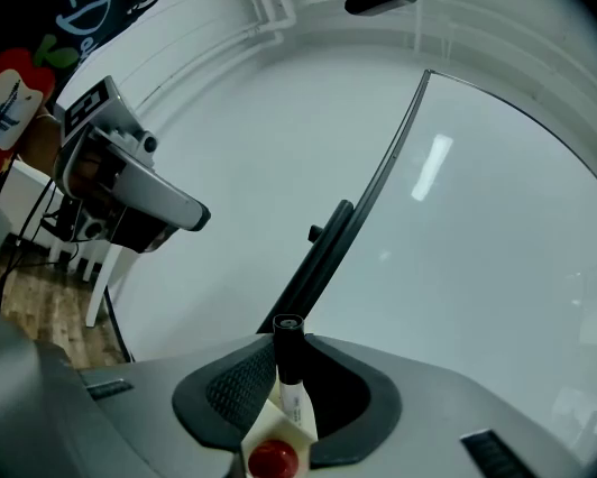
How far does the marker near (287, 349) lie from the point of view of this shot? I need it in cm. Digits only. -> 9.4
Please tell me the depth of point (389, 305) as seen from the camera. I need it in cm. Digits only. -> 17.1
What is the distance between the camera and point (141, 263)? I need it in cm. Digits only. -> 77.9
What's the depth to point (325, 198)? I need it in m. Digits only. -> 0.589
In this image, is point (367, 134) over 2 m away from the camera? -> Nope
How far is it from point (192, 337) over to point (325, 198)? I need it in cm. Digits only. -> 75.3
